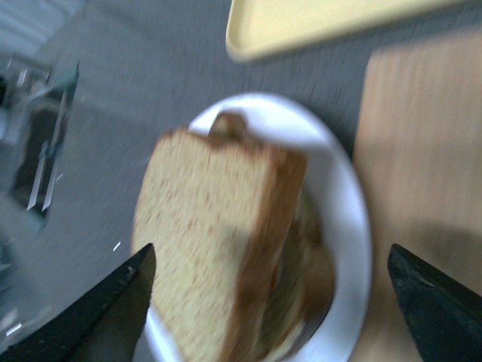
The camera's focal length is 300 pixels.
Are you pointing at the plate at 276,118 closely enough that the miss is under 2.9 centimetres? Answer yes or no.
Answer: Yes
